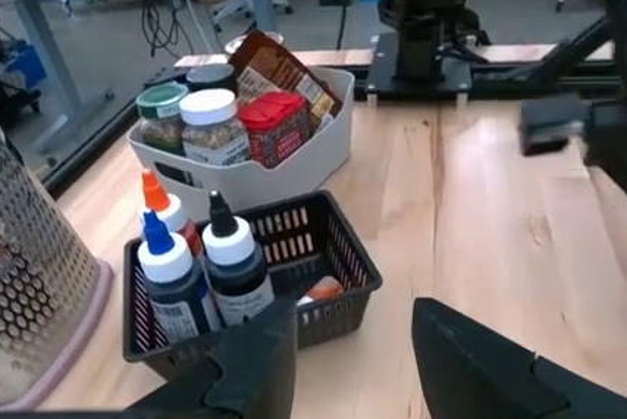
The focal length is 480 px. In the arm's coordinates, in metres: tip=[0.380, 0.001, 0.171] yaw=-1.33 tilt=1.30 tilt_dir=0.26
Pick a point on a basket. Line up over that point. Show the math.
Basket: at (301, 228)
Spot straight below the gripper: below the image
Error right in the image ~ -0.031 m
Error up in the image ~ 0.230 m
Image right, in the arm's axes = (cos(yaw), sin(yaw)) = (cos(-1.33), sin(-1.33)) = (0.238, -0.971)
Image up, in the arm's axes = (-sin(yaw), cos(yaw)) = (0.971, 0.238)
Move = error right * image right + error up * image up = -0.031 * (0.238, -0.971) + 0.230 * (0.971, 0.238) = (0.216, 0.085) m
Goal = tip + move = (0.380, 0.001) + (0.216, 0.085) = (0.596, 0.086) m
Distance to move = sqrt(0.216**2 + 0.085**2) = 0.232 m
Lined up before moving (within 0.02 m)? 0.232 >= 0.02, so no
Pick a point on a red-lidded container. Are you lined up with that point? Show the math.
Red-lidded container: at (275, 115)
Spot straight below the gripper: below the image
Error right in the image ~ -0.051 m
Error up in the image ~ 0.318 m
Image right, in the arm's axes = (cos(yaw), sin(yaw)) = (cos(-1.33), sin(-1.33)) = (0.238, -0.971)
Image up, in the arm's axes = (-sin(yaw), cos(yaw)) = (0.971, 0.238)
Move = error right * image right + error up * image up = -0.051 * (0.238, -0.971) + 0.318 * (0.971, 0.238) = (0.297, 0.125) m
Goal = tip + move = (0.380, 0.001) + (0.297, 0.125) = (0.677, 0.126) m
Distance to move = sqrt(0.297**2 + 0.125**2) = 0.322 m
Lined up (within 0.02 m)? 0.322 >= 0.02, so no
